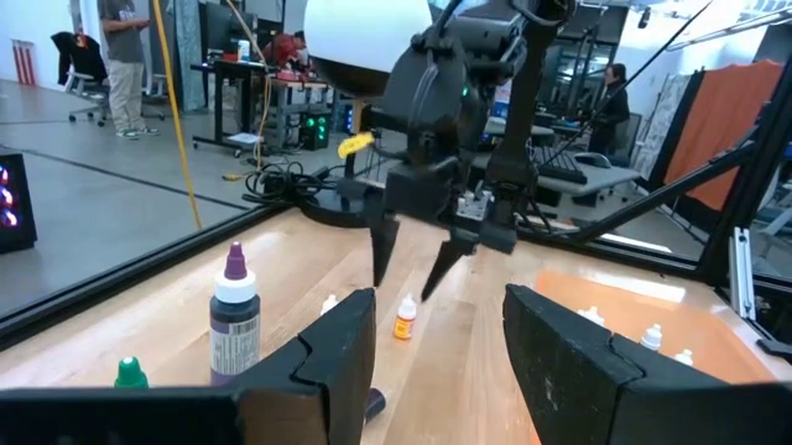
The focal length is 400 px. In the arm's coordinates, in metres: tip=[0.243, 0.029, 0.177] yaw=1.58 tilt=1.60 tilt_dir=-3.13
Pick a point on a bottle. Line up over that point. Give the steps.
Bottle: at (235, 304)
Spot straight below the gripper: below the image
Gap right in the image ≈ -0.108 m
Gap up in the image ≈ 0.148 m
Image right, in the arm's axes = (cos(yaw), sin(yaw)) = (cos(1.58), sin(1.58)) = (-0.009, 1.000)
Image up, in the arm's axes = (-sin(yaw), cos(yaw)) = (-1.000, -0.009)
Move = gap right × image right + gap up × image up = -0.108 × (-0.009, 1.000) + 0.148 × (-1.000, -0.009) = (-0.147, -0.109) m
Goal = tip + move = (0.243, 0.029) + (-0.147, -0.109) = (0.096, -0.080) m
Distance to move = √((-0.147)² + (-0.109)²) = 0.183 m
Lined up already (within 0.02 m)? 0.183 ≥ 0.02, so no
